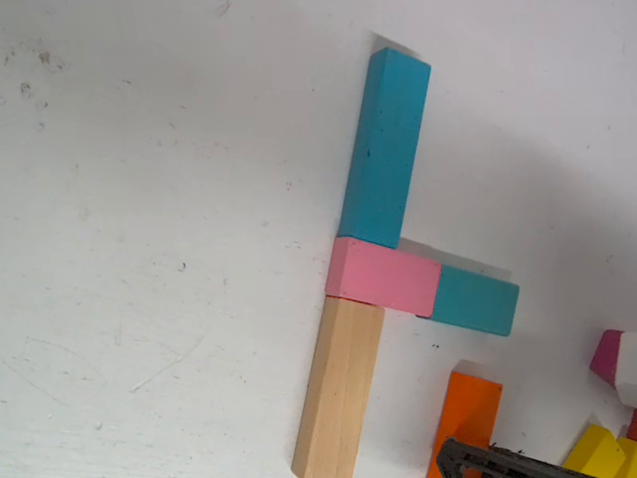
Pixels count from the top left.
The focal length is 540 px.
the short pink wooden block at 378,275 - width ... 2.9 cm
